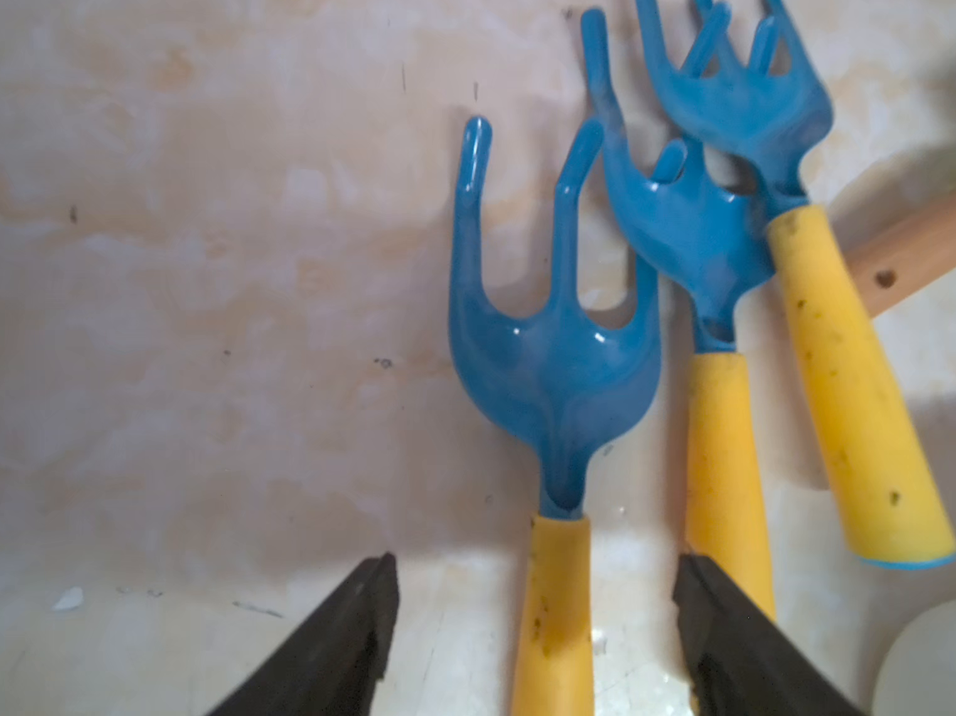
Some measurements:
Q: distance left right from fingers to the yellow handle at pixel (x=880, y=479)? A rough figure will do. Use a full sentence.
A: Seen from the wrist camera, the yellow handle at pixel (x=880, y=479) is offset from the fingertips by 101 mm right.
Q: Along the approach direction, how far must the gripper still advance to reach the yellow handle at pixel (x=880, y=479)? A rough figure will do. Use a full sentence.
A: The gripper's remaining advance to be level with the yellow handle at pixel (x=880, y=479) is 30 mm.
